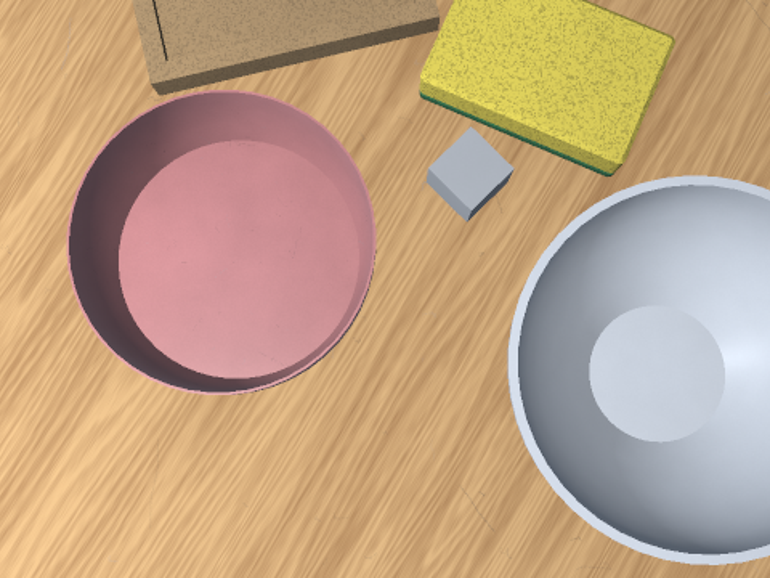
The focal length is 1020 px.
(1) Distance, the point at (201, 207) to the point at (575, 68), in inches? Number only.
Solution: 6.9
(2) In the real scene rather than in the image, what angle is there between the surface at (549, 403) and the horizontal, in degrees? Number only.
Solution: 53
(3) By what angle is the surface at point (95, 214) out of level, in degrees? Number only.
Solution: 82
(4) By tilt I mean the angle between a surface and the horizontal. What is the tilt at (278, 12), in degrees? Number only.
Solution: 0
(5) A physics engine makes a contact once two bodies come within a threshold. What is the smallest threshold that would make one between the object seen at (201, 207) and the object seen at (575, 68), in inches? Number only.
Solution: 1.9
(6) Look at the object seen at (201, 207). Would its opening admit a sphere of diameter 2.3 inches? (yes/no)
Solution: yes
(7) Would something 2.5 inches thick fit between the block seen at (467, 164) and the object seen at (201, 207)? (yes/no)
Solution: no
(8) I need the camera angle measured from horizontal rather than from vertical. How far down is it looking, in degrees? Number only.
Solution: 83
